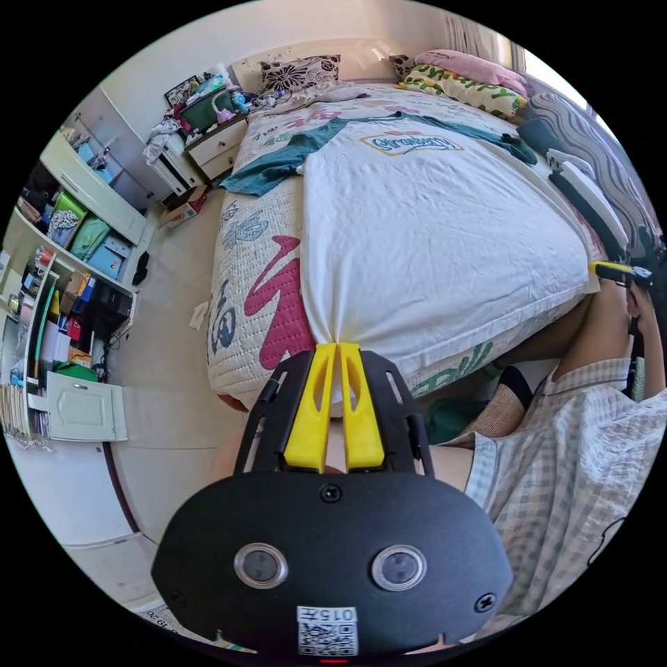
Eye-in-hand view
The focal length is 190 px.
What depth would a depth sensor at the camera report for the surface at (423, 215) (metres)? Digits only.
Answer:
0.221
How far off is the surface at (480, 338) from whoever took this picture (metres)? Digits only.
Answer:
0.199
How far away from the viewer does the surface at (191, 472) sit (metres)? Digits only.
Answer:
0.710
